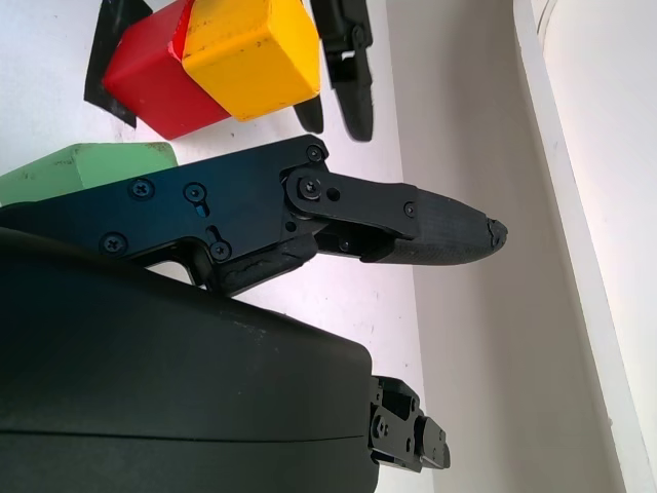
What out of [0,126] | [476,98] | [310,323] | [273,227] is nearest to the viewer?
[273,227]

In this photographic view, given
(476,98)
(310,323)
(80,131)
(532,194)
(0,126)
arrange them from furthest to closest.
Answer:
(476,98)
(532,194)
(310,323)
(80,131)
(0,126)

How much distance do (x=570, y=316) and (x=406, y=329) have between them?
0.28 m

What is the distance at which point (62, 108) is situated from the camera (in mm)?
185

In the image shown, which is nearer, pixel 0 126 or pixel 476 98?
pixel 0 126

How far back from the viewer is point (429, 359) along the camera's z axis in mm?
697

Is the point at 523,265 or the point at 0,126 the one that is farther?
the point at 523,265

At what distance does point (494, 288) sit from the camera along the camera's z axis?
0.70 meters

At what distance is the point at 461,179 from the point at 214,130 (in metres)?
0.63

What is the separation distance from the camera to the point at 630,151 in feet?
2.54

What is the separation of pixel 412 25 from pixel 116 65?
0.88 meters

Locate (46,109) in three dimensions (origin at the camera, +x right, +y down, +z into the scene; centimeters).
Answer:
(-13.0, -6.2, 17.9)

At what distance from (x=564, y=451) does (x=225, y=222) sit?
28.20 inches

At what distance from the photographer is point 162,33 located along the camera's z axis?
19.5cm

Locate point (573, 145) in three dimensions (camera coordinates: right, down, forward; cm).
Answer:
(48.2, -20.8, 81.7)

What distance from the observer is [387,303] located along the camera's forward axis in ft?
1.82

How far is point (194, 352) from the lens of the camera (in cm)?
6.2

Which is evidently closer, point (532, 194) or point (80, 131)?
point (80, 131)

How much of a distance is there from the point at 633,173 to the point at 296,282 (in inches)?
29.59

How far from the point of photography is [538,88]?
74.8cm

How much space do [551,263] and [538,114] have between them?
0.27 meters

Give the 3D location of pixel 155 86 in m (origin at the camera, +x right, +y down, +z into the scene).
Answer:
(-0.092, -0.082, 0.203)

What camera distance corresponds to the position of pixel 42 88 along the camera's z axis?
17.9 cm
